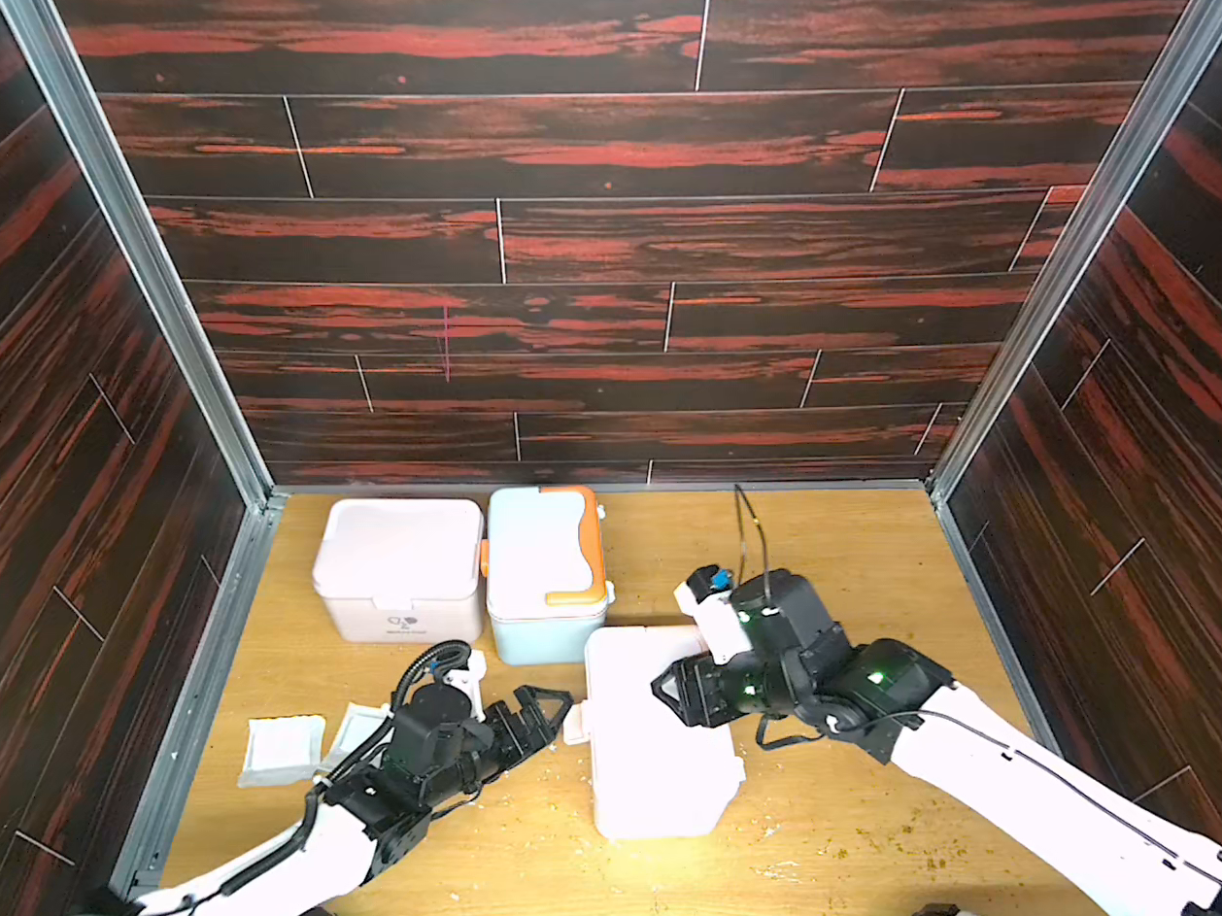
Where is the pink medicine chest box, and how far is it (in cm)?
(388, 571), 93.1 cm
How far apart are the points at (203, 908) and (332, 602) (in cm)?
51.4
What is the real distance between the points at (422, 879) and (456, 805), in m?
0.19
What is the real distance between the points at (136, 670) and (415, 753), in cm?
51.6
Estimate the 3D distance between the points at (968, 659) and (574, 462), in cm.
67.2
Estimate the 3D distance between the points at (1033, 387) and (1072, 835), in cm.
79.3
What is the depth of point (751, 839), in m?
0.86
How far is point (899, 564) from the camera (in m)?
1.12
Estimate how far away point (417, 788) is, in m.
0.64
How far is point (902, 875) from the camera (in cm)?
83.7
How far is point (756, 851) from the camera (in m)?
0.85
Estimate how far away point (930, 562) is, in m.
1.13
